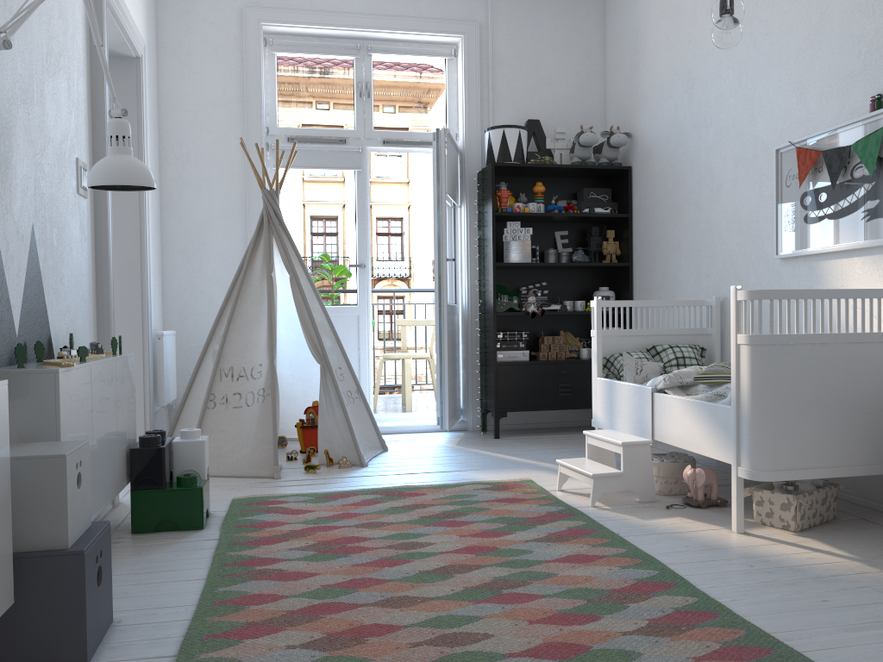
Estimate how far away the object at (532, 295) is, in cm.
496.3
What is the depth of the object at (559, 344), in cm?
496.5
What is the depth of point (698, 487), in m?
2.894
